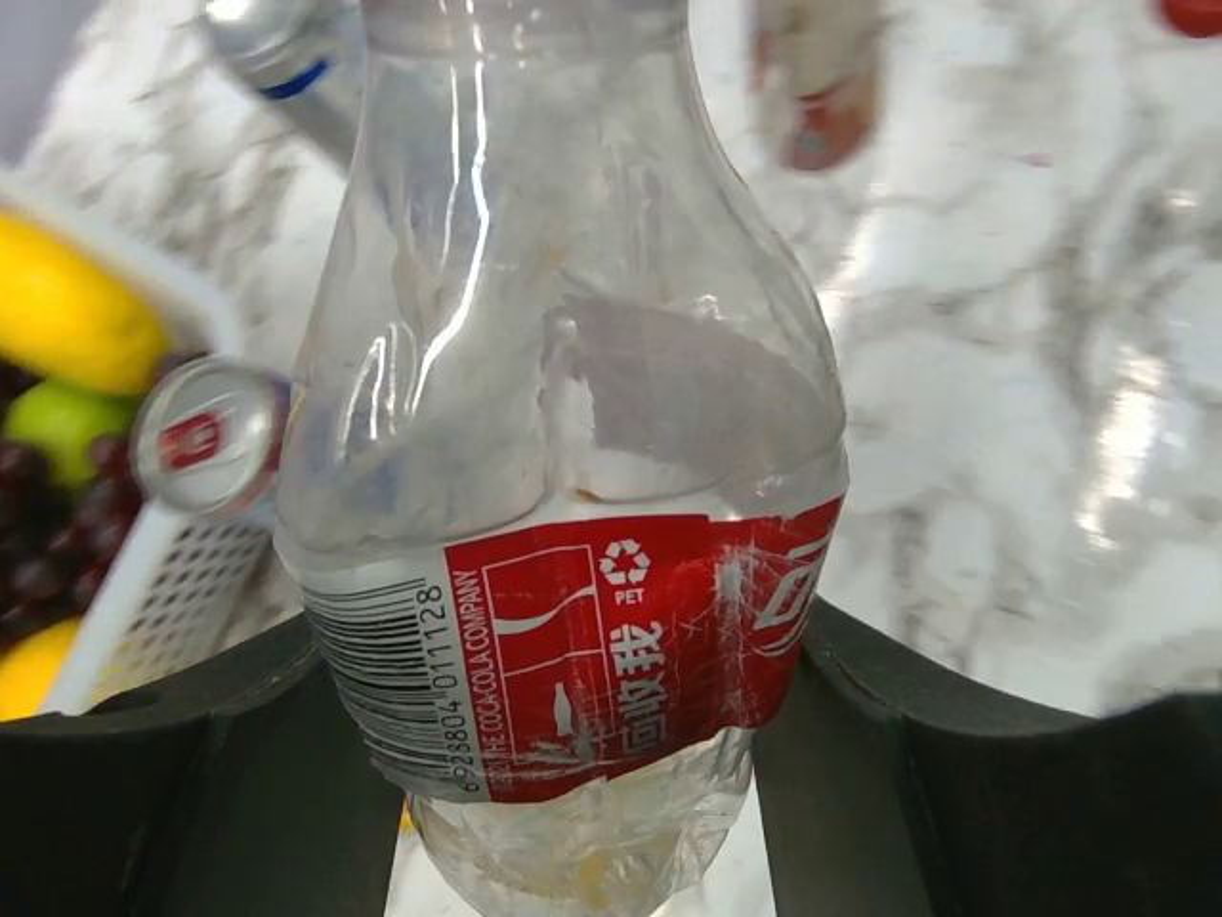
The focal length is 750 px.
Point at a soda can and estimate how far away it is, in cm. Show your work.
Position in the image: (214, 419)
Opposite edges: (198, 515), (220, 358)
Apparent span = sqrt((220 - 198)^2 + (515 - 358)^2) = 159 px
Physical span ≈ 5.1 cm
Depth = focal length * physical span / apparent span = 750 * 5.1 / 159 = 24.1 cm
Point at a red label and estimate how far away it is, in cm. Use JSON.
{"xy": [621, 639], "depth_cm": 7.3}
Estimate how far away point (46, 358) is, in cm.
31.9
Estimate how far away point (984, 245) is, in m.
0.306
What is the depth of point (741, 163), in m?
0.344
